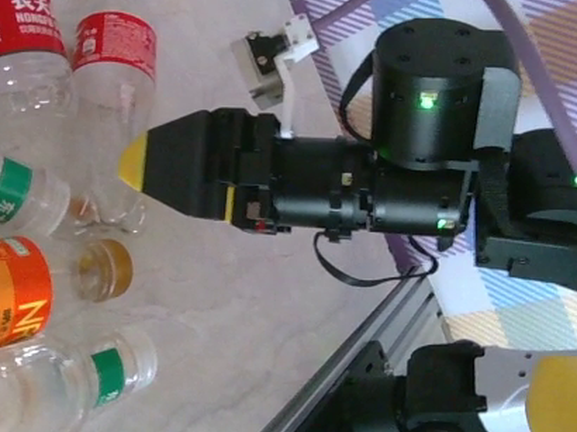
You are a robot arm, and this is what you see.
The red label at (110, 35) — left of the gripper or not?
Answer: Yes
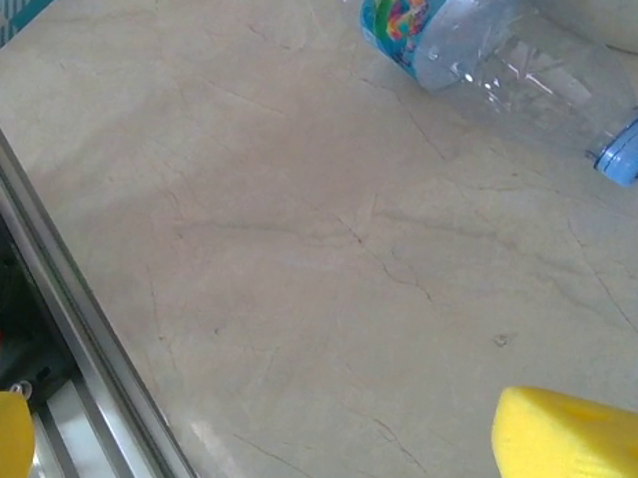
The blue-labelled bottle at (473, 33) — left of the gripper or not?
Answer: No
